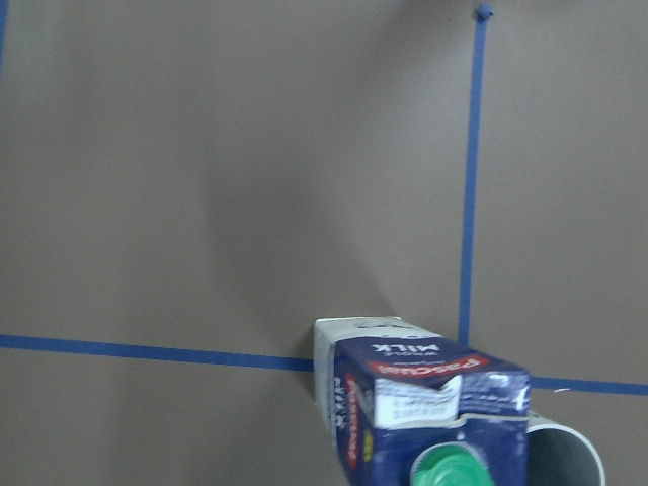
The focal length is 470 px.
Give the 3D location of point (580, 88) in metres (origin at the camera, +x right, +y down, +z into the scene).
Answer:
(0.244, -0.150, 0.447)

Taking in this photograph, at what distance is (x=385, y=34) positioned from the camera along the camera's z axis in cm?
42.4

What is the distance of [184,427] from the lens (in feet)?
1.251

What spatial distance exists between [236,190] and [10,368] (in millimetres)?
226

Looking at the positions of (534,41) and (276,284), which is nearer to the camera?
(276,284)

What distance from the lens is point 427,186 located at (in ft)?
1.372

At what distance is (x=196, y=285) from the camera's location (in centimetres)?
38.7

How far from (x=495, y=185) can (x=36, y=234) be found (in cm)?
39.2

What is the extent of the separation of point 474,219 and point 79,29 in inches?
14.72

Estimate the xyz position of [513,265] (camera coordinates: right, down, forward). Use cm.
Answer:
(17.1, 1.8, 42.6)

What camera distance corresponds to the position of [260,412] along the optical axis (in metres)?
0.389

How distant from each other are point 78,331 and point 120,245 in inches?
2.98

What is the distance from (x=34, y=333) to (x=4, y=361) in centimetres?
3.2

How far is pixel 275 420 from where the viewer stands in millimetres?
390

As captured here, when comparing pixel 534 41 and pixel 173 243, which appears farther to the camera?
pixel 534 41

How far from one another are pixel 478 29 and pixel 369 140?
5.95 inches

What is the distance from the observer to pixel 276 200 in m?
0.400

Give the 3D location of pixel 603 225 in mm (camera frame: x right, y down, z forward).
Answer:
(262, -19, 441)

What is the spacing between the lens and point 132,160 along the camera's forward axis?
38.7 cm

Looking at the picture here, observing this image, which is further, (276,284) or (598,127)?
(598,127)

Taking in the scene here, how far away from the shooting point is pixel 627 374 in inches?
17.10
